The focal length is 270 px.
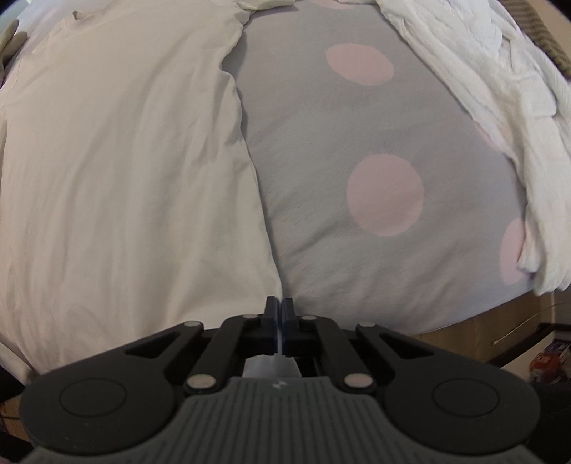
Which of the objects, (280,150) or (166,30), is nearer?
(280,150)

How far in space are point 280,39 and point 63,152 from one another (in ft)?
0.90

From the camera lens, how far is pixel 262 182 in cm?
18.9

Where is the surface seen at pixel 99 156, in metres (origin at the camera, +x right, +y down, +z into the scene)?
(-0.187, -0.091, 0.212)

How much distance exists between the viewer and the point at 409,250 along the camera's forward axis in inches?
7.33

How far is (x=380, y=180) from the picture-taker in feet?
0.64

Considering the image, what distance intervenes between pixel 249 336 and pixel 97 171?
0.766ft

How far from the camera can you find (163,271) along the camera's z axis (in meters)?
0.16

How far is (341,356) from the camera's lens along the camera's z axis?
0.07 meters

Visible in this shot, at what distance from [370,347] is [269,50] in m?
0.25

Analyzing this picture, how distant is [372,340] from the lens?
0.253ft

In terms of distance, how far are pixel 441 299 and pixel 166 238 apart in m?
0.21

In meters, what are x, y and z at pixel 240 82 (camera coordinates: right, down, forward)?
(-0.039, -0.141, 0.199)

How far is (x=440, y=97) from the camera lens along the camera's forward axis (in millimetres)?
212

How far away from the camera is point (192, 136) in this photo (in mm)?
196

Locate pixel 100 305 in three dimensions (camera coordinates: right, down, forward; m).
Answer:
(-0.159, 0.049, 0.187)

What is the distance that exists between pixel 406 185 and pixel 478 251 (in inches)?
3.64

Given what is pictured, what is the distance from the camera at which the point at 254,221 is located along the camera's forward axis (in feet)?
0.57

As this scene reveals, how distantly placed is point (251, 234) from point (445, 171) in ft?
0.58

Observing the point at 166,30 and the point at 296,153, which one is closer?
the point at 296,153
